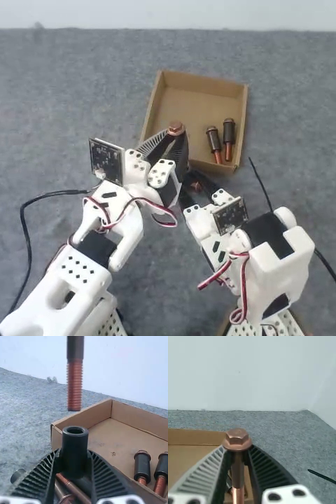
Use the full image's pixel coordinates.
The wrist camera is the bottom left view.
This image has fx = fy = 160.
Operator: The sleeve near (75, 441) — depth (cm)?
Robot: 10.7 centimetres
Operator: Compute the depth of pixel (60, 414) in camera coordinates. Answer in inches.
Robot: 12.8 inches
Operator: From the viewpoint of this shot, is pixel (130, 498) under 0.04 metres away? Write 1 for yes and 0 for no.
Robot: 0
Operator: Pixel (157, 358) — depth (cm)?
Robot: 35.7 centimetres
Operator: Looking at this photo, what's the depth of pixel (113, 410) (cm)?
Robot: 31.2 centimetres
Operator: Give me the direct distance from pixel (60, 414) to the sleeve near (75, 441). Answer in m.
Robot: 0.224 metres
